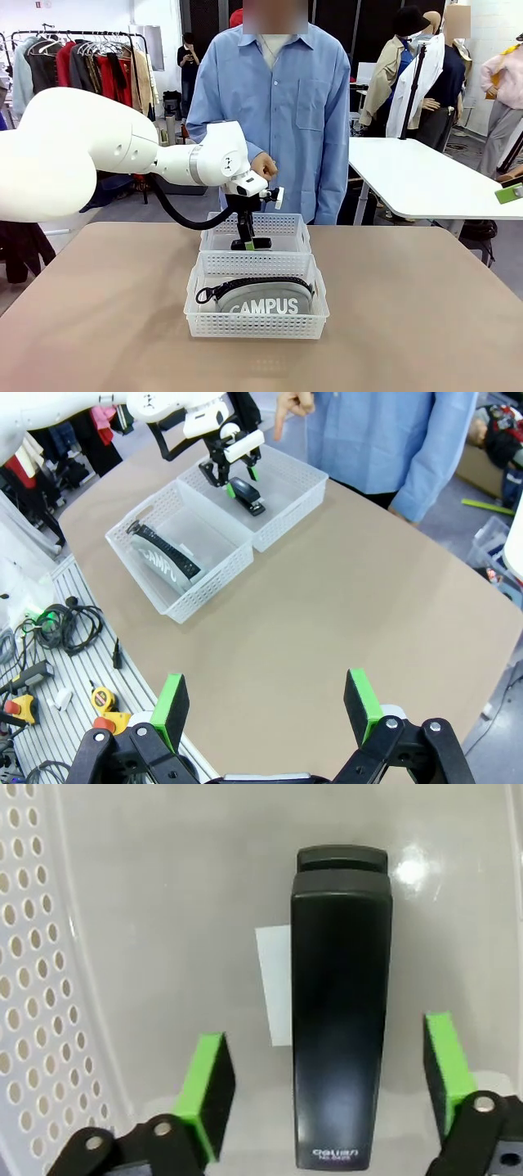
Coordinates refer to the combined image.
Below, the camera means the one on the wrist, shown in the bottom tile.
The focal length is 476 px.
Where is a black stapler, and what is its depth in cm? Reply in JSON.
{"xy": [340, 1010], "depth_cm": 13.9}
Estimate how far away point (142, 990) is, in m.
0.192
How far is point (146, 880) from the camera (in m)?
0.184
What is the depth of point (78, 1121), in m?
0.172
